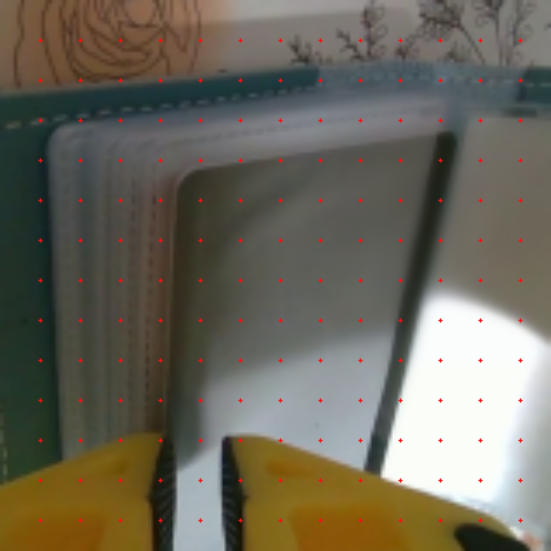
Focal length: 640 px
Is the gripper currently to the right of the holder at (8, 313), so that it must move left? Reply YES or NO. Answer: YES
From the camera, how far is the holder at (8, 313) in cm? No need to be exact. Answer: Maybe 8 centimetres.
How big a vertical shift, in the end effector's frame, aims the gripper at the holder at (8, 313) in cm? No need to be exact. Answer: Nudge it 3 centimetres up.
